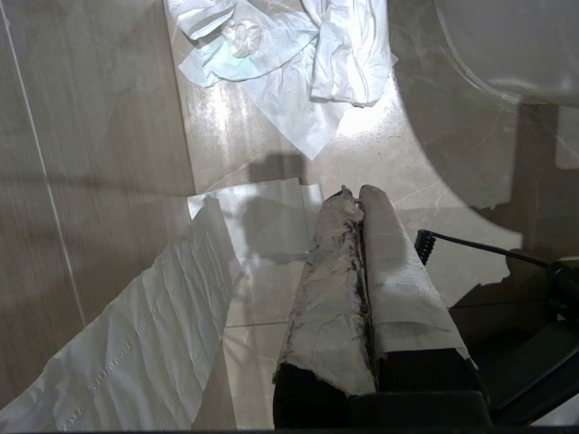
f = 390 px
> Let me know the depth of the spot at (455,238). (Unit: cm) A rough figure will do. Format: JSON
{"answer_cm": 56}
> How far apart, point to point, are the spot at (99,246) and the spot at (377,178), in cm? A rough figure will do. Format: JSON
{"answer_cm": 36}
> Next, the distance between the spot at (455,238) and the spot at (362,31). (Unit: cm) A rough figure will do. Format: JSON
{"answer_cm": 31}
> Range to the spot at (377,178), in cm? A rough figure will do. Format: JSON
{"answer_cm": 55}
> Say which is more distant from the camera: the spot at (99,246) or the spot at (237,116). Format: JSON
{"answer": "spot at (237,116)"}
> The spot at (181,53) is less than 120 cm from camera, true? Format: JSON
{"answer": true}
> Give me the range from the camera to the spot at (193,204). (Unit: cm) A rough figure will do. Format: JSON
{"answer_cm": 56}
